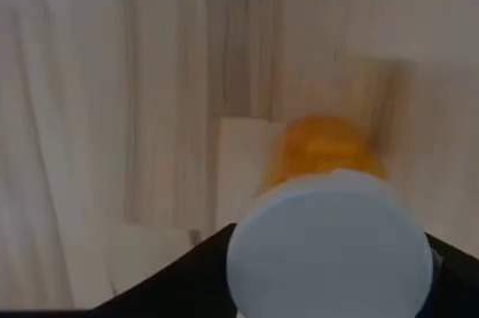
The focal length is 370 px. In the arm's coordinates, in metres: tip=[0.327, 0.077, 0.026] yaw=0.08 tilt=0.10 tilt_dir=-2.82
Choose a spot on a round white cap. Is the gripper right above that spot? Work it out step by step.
Round white cap: pixel (330, 254)
Going straight down, the gripper lands at: (323, 244)
Gap right in the picture ≈ 0.002 m
Gap up in the picture ≈ 0.015 m (measured parallel to the ground, though from here the point appears below the landing spot)
Picture right, in the arm's axes = (cos(yaw), sin(yaw)) = (cos(0.08), sin(0.08)) = (0.997, 0.080)
Picture up, in the arm's axes = (-sin(yaw), cos(yaw)) = (-0.080, 0.997)
Move = gap right × picture right + gap up × picture up = 0.002 × (0.997, 0.080) + 0.015 × (-0.080, 0.997) = (0.001, 0.015) m
New position = tip + move = (0.327, 0.077) + (0.001, 0.015) = (0.328, 0.092) m
Distance to move = √(0.001² + 0.015²) = 0.015 m
Lined up (within 0.02 m)? 0.015 < 0.02, so yes
